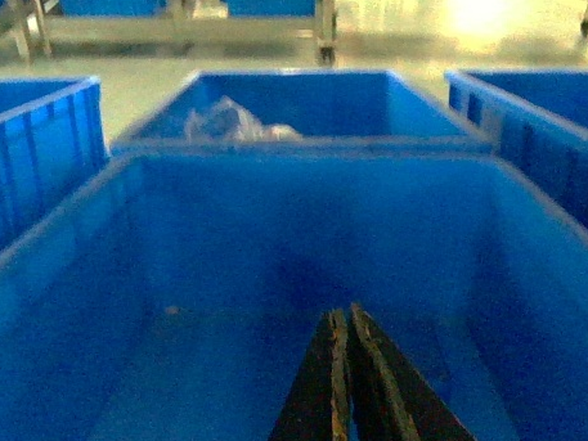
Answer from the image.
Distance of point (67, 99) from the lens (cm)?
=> Roughly 75.7 centimetres from the viewpoint.
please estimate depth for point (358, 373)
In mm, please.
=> About 90 millimetres.
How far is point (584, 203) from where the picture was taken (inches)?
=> Depth: 18.9 inches.
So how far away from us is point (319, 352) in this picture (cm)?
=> Roughly 8.8 centimetres from the viewpoint.
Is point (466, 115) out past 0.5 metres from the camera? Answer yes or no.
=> Yes
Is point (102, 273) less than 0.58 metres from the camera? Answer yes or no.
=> Yes
